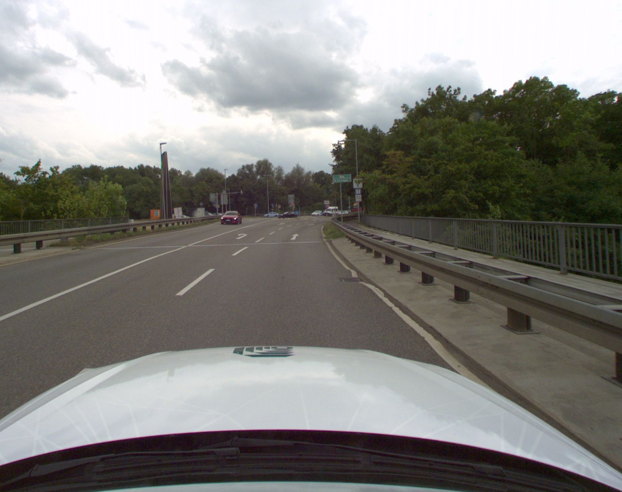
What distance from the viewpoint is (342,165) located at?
48.4 metres

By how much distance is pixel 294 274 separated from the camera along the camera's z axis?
8847 mm

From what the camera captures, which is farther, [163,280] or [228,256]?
[228,256]

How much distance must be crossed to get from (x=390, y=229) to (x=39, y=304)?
18822 mm

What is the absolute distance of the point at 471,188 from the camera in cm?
2720

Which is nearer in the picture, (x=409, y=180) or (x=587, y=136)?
(x=409, y=180)

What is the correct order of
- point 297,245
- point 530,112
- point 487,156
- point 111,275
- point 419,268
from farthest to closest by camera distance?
1. point 530,112
2. point 487,156
3. point 297,245
4. point 111,275
5. point 419,268

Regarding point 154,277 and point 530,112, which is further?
point 530,112

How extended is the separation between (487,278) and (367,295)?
253cm

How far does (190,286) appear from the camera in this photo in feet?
23.4

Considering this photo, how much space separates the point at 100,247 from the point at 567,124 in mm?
49415

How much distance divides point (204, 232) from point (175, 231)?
2245mm

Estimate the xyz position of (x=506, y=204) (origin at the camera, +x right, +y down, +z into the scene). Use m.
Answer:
(13.20, -2.96, 27.23)

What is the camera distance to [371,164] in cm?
3495

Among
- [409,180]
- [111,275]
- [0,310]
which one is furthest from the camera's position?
[409,180]

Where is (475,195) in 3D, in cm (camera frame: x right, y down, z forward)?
(1045, -336, 2526)

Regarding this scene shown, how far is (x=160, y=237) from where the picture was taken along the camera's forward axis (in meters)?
19.3

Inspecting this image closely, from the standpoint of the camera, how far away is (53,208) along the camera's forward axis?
22.0 meters

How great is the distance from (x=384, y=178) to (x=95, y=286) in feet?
98.0

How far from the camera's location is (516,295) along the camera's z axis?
13.9 feet

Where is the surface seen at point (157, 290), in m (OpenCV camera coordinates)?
(-2.94, 0.83, 6.69)

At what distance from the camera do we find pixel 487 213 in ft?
89.4

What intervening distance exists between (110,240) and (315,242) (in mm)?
9871
